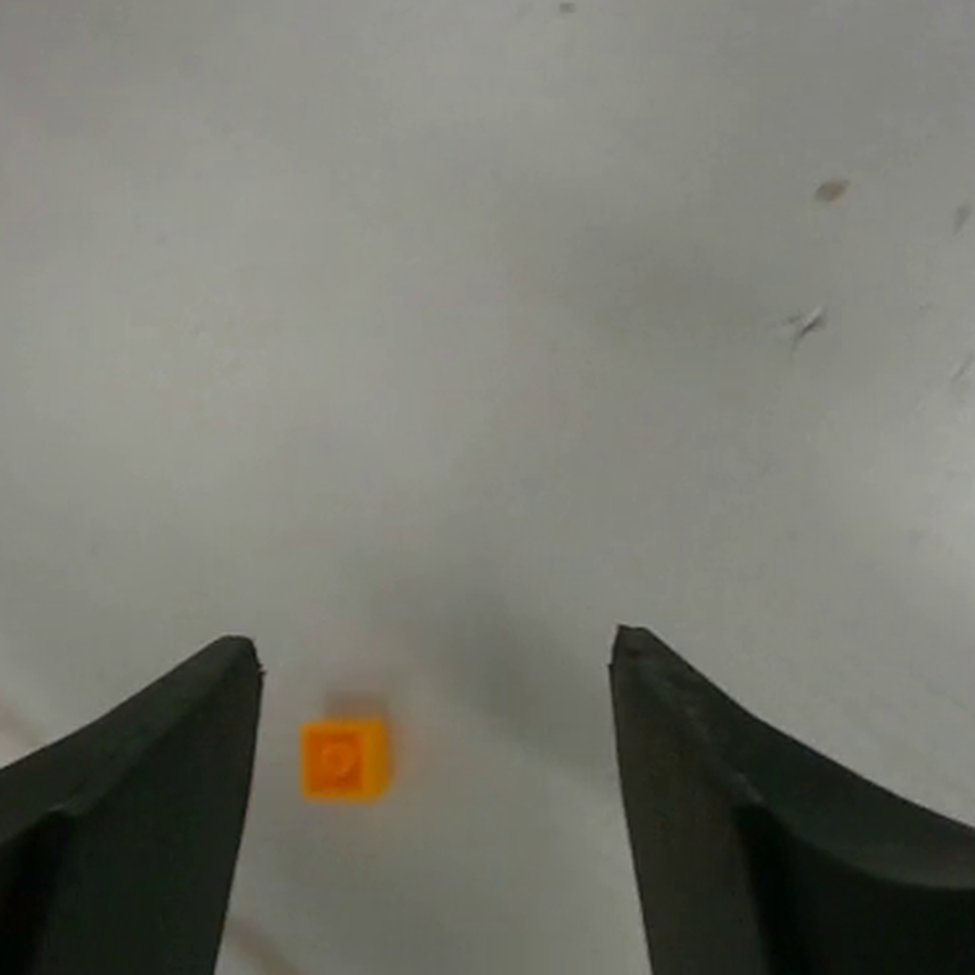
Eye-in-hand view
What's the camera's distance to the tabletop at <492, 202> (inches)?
Estimated at 8.8 inches.
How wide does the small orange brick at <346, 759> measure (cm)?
The small orange brick at <346, 759>: about 1.9 centimeters.
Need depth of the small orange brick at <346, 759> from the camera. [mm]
The small orange brick at <346, 759> sits about 216 millimeters away.
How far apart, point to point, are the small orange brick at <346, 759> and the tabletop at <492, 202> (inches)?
Close to 4.8 inches.
